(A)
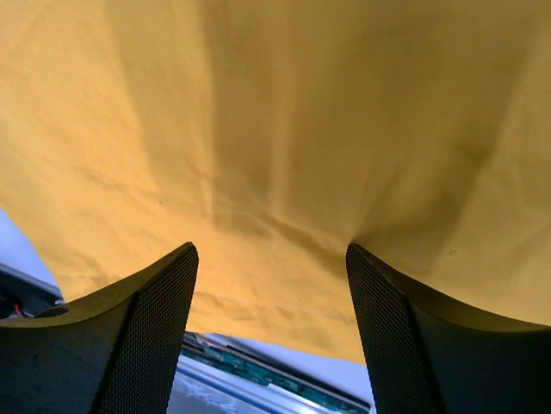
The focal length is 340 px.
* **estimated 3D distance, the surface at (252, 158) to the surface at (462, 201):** 7.7 cm.
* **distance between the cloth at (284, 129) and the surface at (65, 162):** 14.4 cm.
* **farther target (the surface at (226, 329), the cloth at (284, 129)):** The surface at (226, 329).
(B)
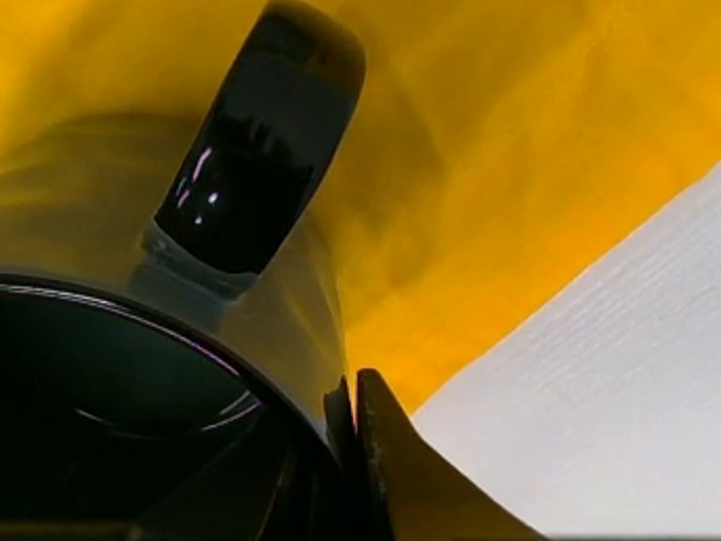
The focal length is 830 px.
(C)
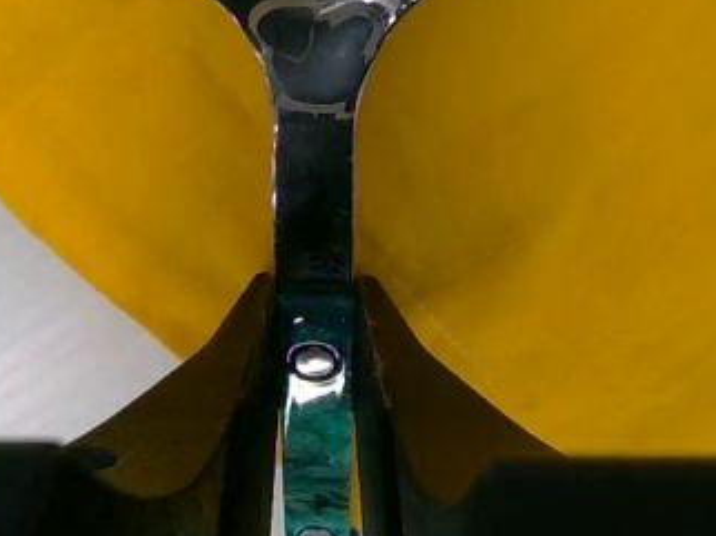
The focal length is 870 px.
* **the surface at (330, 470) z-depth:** 13.9 cm.
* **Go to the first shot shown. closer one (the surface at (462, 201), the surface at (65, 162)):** The surface at (462, 201).
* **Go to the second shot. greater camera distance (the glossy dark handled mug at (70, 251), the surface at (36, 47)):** The surface at (36, 47).
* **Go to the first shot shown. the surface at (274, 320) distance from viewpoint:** 21.2 cm.
